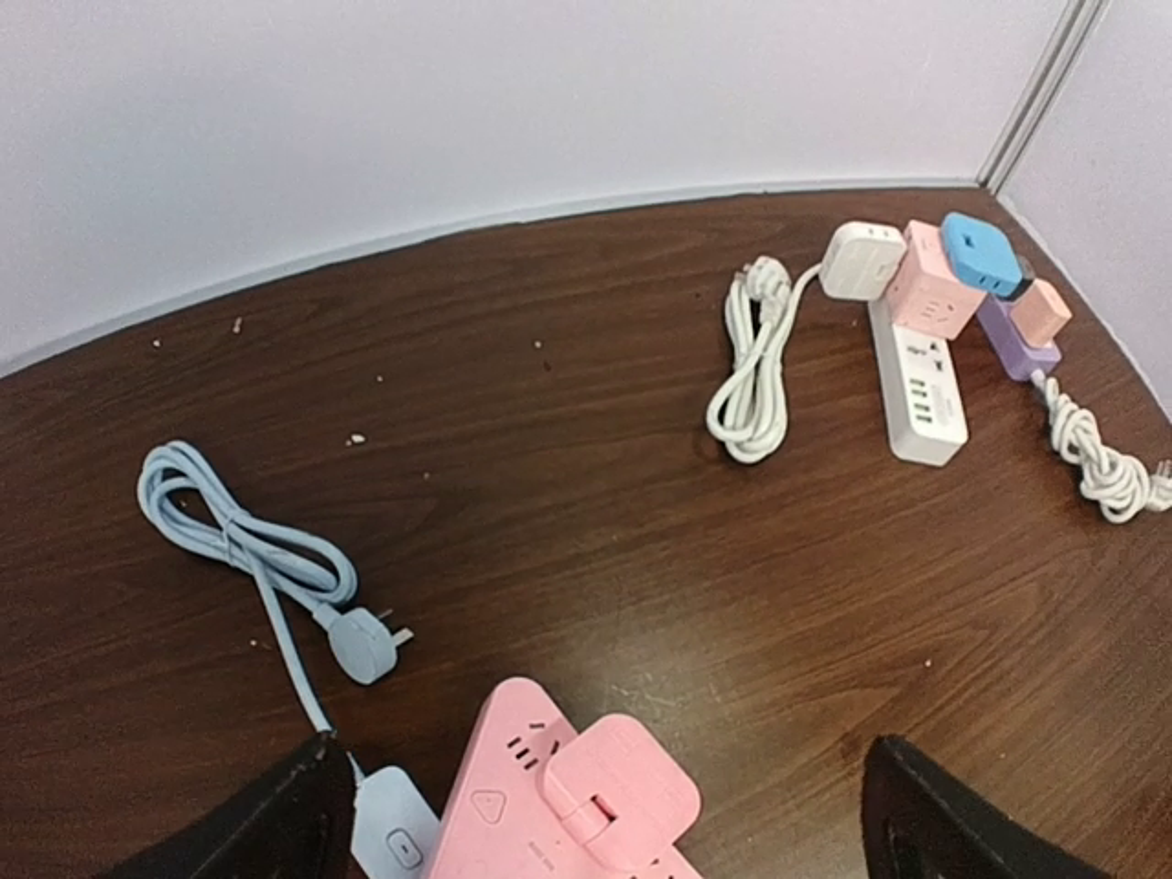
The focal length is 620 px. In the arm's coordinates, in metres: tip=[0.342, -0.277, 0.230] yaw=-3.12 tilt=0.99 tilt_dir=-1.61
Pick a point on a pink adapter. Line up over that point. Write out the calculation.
Pink adapter: at (552, 801)
Where the gripper would land: (573, 793)
Gap right in the picture ≈ -0.008 m
Gap up in the picture ≈ -0.004 m
Picture right, in the arm's axes = (cos(yaw), sin(yaw)) = (cos(-3.12), sin(-3.12)) = (-1.000, -0.022)
Picture up, in the arm's axes = (-sin(yaw), cos(yaw)) = (0.022, -1.000)
Move = gap right * picture right + gap up * picture up = -0.008 * (-1.000, -0.022) + (-0.004) * (0.022, -1.000) = (0.008, 0.004) m
Target = tip + move = (0.342, -0.277) + (0.008, 0.004) = (0.350, -0.273) m
Length of the move = sqrt(0.008^2 + 0.004^2) = 0.009 m
Lined up already (within 0.02 m)? 0.009 < 0.02, so yes
